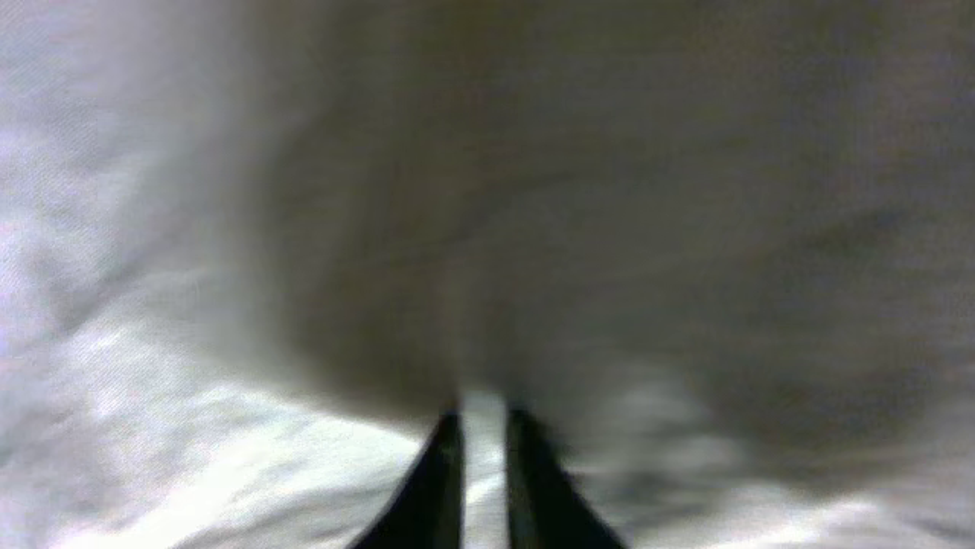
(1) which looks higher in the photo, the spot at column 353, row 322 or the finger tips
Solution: The spot at column 353, row 322 is higher in the photo.
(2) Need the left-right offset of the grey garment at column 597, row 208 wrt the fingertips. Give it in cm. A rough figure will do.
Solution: Roughly 2 cm right for the grey garment at column 597, row 208.
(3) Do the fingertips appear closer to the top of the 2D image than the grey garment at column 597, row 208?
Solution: No.
